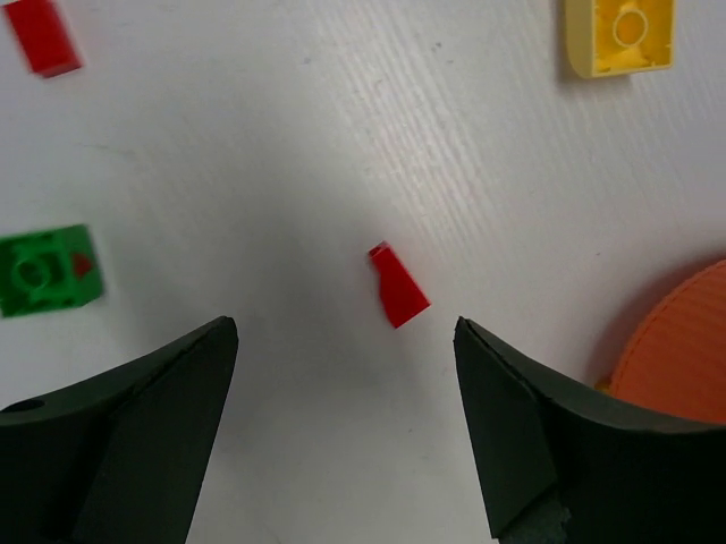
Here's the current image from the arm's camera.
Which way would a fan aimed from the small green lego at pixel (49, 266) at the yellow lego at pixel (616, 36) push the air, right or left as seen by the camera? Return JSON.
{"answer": "right"}

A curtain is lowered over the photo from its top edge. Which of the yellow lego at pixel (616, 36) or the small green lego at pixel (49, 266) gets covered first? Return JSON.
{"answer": "the yellow lego"}

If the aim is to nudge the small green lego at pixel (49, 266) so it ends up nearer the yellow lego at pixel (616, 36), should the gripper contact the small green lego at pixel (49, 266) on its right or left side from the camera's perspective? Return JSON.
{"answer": "left"}

